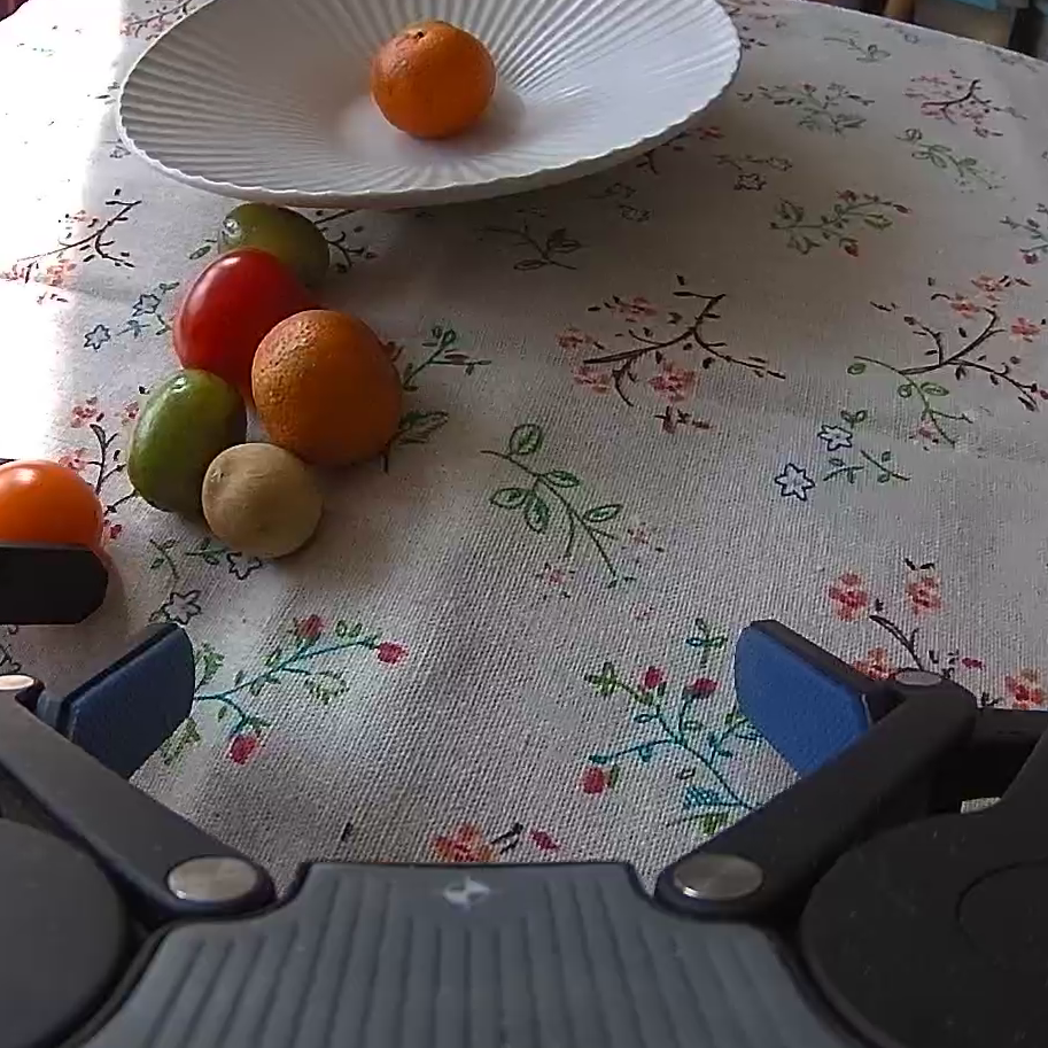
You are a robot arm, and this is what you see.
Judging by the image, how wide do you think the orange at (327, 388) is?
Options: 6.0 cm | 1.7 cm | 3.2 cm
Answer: 3.2 cm
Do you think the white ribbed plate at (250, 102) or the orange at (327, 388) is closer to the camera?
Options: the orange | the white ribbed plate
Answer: the orange
